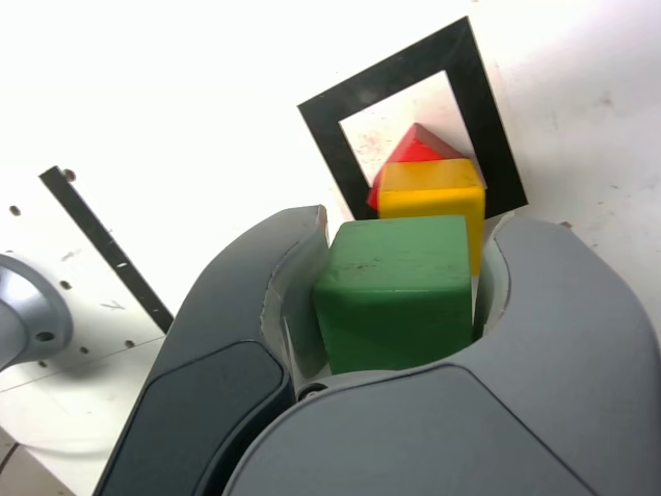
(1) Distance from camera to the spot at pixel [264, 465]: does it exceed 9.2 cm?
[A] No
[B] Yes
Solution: A
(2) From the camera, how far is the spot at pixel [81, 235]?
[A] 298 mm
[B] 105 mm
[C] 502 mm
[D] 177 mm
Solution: A
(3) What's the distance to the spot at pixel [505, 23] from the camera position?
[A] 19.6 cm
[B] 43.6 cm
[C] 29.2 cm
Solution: A
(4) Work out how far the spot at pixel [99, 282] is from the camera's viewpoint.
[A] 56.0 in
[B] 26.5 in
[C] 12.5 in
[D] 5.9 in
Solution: C
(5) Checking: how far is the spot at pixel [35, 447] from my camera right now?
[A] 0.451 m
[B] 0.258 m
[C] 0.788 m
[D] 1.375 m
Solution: A
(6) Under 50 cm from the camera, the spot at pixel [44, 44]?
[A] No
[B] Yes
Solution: B
